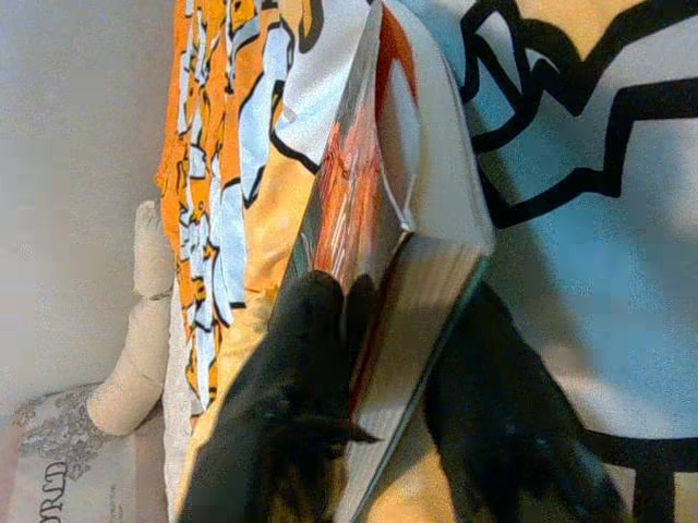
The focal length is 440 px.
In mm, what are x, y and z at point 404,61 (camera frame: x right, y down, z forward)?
(13, -44, 97)

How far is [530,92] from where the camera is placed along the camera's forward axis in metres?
0.102

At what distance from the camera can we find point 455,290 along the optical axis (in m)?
0.064

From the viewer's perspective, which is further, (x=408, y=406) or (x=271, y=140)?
(x=271, y=140)

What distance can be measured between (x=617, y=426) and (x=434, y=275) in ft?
0.205

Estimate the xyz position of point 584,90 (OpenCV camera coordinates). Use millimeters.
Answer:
(49, -35, 91)

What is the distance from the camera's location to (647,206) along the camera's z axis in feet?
0.280

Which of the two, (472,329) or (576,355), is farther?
(576,355)

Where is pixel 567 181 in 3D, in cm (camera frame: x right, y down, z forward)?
(4.9, -1.7, 9.8)

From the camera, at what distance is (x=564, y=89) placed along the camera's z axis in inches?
3.71

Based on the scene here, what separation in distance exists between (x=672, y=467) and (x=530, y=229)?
5.5 centimetres

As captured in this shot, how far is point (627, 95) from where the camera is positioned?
0.084 meters

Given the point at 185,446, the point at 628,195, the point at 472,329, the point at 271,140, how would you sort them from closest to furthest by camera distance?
the point at 472,329 < the point at 628,195 < the point at 271,140 < the point at 185,446

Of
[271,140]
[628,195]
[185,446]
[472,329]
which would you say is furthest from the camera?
[185,446]

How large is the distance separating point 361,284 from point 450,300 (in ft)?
0.055

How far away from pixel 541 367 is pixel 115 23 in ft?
3.542

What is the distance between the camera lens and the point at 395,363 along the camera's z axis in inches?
2.92

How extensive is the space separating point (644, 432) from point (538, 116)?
2.79 inches

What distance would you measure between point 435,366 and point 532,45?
0.254 feet

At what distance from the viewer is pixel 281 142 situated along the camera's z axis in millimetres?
243

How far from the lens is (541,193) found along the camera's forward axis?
103mm

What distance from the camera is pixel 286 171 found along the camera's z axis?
0.786 feet

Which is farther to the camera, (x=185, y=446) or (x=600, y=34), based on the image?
(x=185, y=446)
